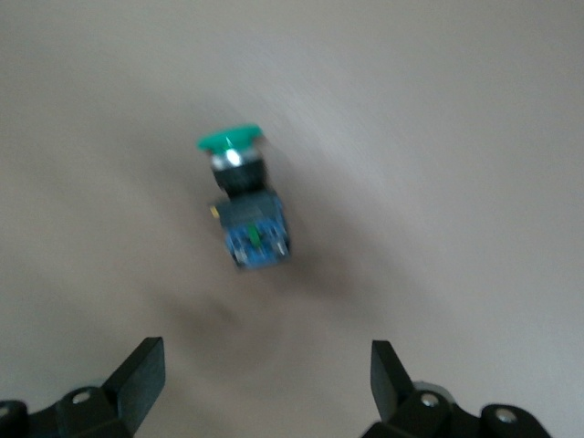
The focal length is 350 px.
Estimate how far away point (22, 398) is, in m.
0.250
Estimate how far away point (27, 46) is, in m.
0.212
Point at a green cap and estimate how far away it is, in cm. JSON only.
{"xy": [238, 137], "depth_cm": 18.6}
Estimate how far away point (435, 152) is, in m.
0.216
